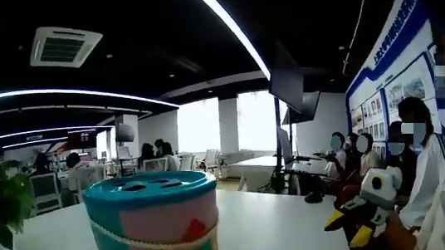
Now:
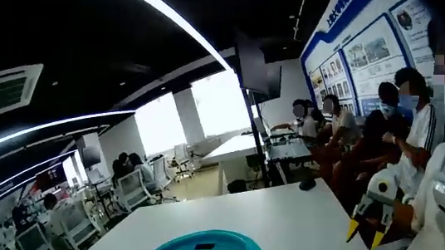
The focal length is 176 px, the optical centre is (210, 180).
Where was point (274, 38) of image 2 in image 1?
[324, 68]
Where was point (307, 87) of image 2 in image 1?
[347, 125]
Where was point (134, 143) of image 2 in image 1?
[170, 136]
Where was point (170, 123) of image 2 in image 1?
[209, 127]
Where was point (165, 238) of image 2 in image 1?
hidden
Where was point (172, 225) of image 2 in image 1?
hidden
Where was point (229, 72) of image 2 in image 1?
hidden
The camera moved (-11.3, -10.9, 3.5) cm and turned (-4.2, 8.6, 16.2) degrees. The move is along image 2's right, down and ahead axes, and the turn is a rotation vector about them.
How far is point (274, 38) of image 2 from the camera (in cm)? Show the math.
In image 1: (324, 68)
Lens distortion: too large to triangulate
Estimated depth ≈ 275.6 cm
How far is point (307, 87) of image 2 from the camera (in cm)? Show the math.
In image 1: (347, 125)
Lens distortion: too large to triangulate
Estimated depth ≈ 350.6 cm
